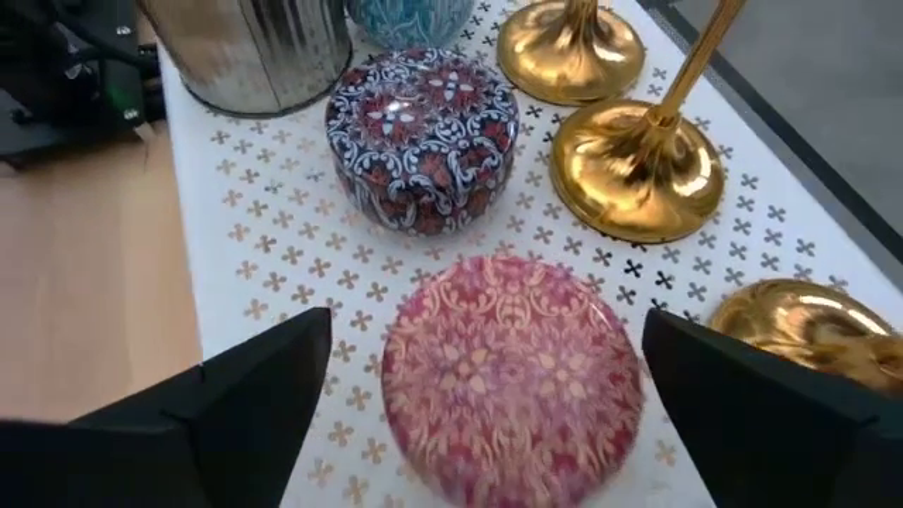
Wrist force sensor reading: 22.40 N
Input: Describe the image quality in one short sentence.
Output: The picture is fairly bright but slightly soft, with shiny reflections on the metallic surfaces.
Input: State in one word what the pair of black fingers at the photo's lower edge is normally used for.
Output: Gripping
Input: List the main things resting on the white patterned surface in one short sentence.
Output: There is a pink patterned round tin, a dark blue and red patterned tin, a silver metal cylinder, a teal object and some shiny gold objects with round bases.
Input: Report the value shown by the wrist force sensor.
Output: 22.40 N
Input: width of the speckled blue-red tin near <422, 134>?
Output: 58 mm.
